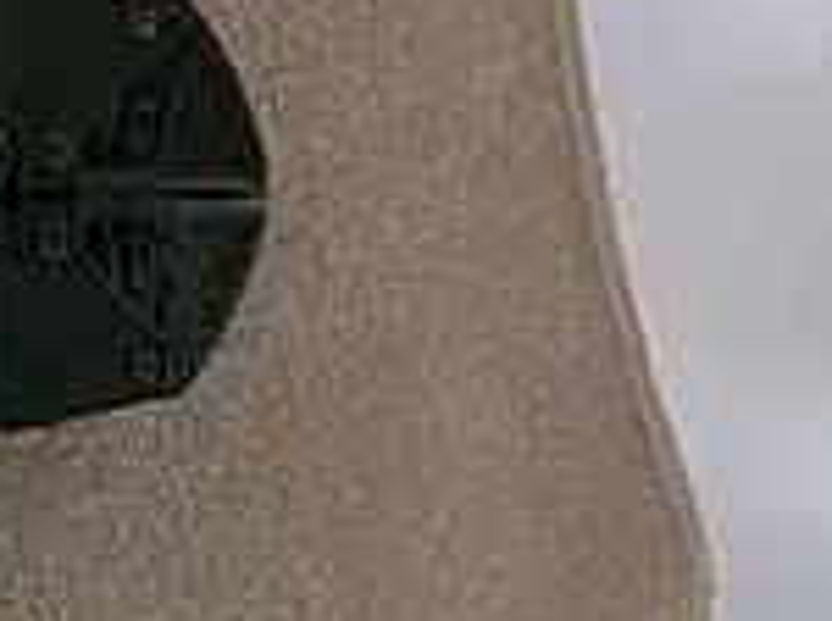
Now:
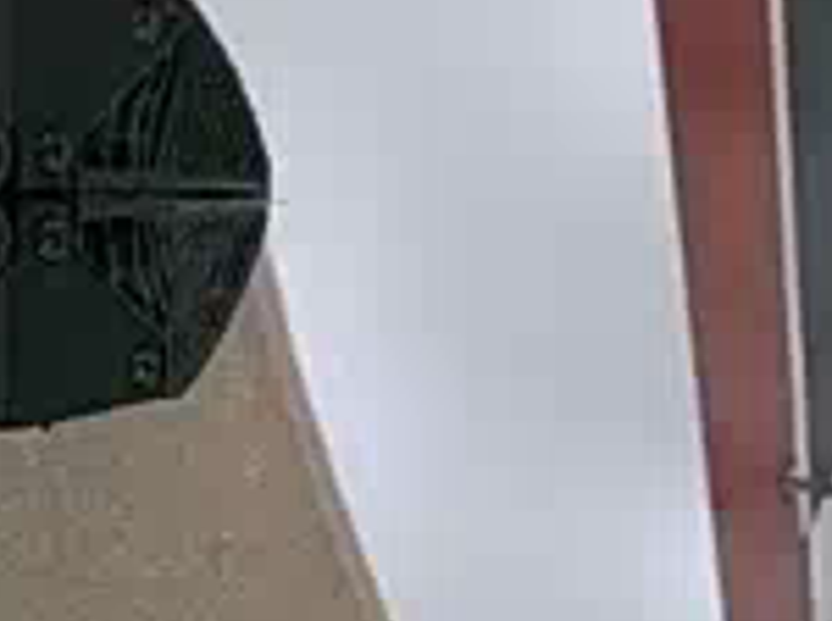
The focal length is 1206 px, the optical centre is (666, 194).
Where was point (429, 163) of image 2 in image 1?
[695, 8]
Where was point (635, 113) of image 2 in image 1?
out of view
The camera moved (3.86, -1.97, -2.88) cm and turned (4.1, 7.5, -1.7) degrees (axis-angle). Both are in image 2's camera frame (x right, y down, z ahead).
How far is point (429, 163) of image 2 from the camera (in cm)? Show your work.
In image 1: (695, 8)
Lens distortion: small
Without the rotation = (695, 8) rotated by (-4.1, -7.5, 1.7) degrees = (541, 94)
Parallax in x = 541 - 429 = 112 px
Pixels from centre = 541 - 666 = -125 px
Depth = (focal length * move right - pixels from centre * move ahead) / parallax = (1206 * 3.86 - (-125) * (-2.88)) / 112 = (4655.16 - 360) / 112 = 4295.16 / 112 = 38.3 cm
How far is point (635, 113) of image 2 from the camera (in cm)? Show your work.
In image 1: out of view, so can't triangulate
Depth ≈ 50.7 cm
